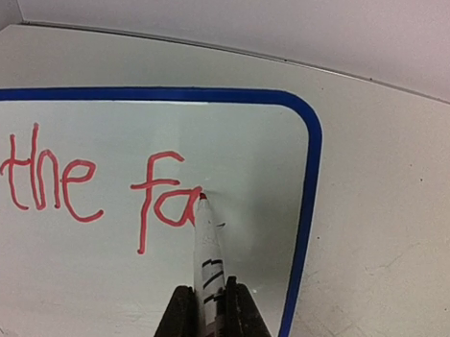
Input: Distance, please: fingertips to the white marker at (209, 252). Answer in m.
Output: 0.016
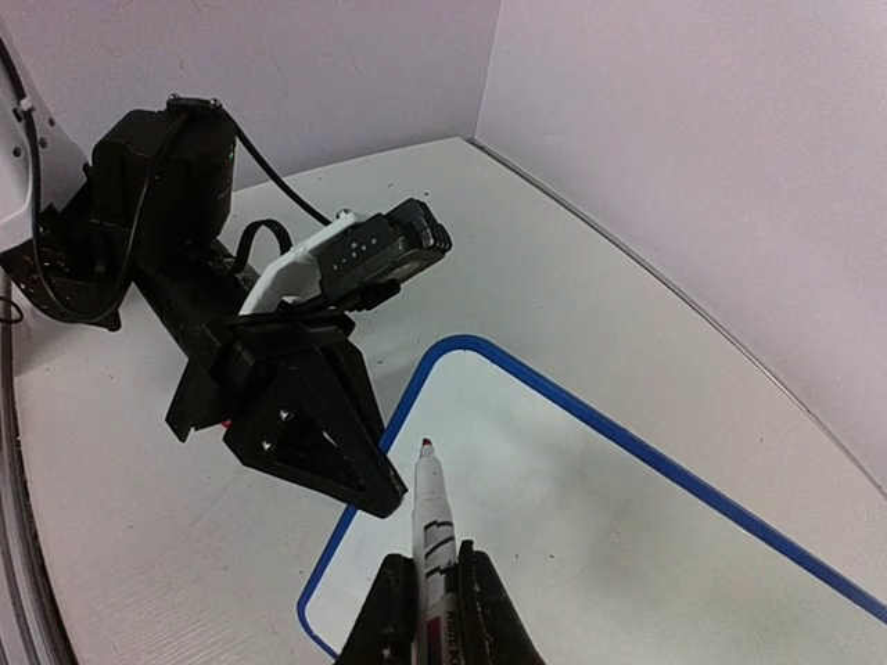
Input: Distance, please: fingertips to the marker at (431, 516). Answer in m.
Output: 0.014
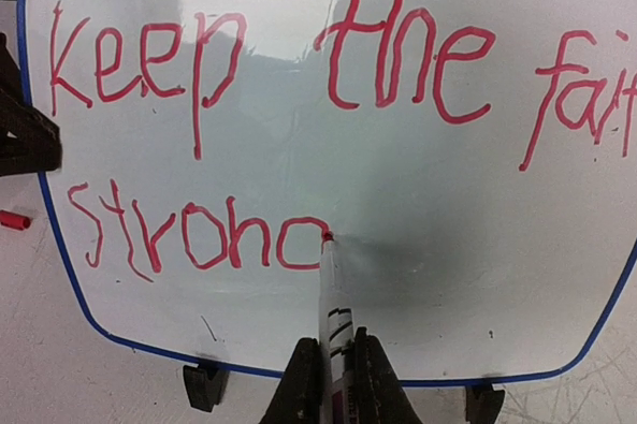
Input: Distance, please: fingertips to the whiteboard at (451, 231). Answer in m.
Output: 0.066
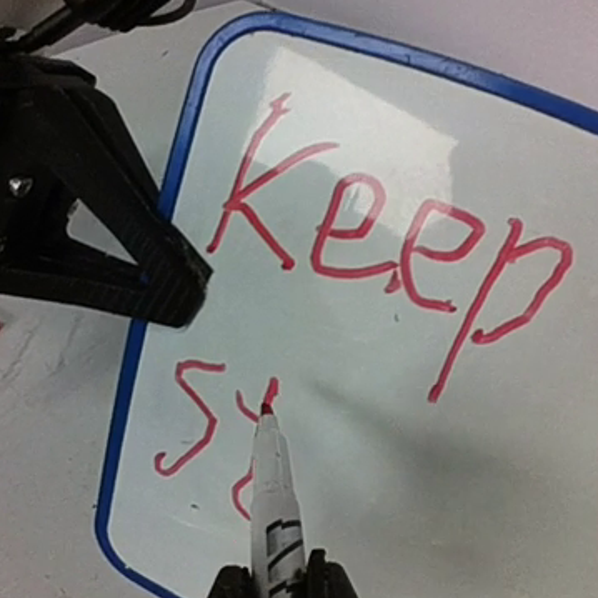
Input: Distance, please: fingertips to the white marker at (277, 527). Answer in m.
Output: 0.012
